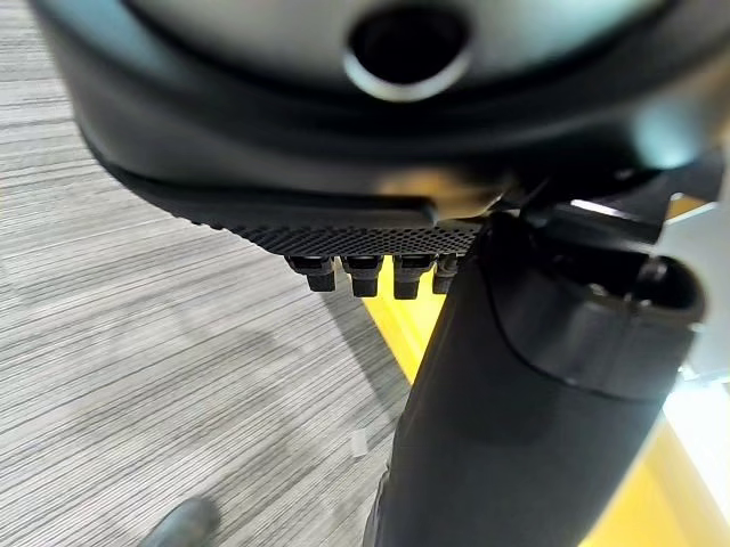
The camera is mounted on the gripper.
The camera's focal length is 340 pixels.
The scene depth at the spot at pixel column 193, row 168 is 6 centimetres.
In camera coordinates, the spot at pixel column 88, row 198 has a depth of 47 centimetres.
The distance separating the spot at pixel column 284, row 252 and the spot at pixel column 88, row 198 is roughly 54 centimetres.
The z-distance from the camera to the spot at pixel column 354, row 424 is 55 centimetres.
In camera coordinates, the spot at pixel column 195, row 459 has a depth of 44 centimetres.
The real-world distance between the spot at pixel column 346, row 380 and the spot at pixel column 354, row 424 is approximately 7 centimetres.
The range offset of the spot at pixel column 346, row 380 beyond the spot at pixel column 582, row 132 is 52 centimetres.
The spot at pixel column 284, row 252 is at a depth of 9 centimetres.
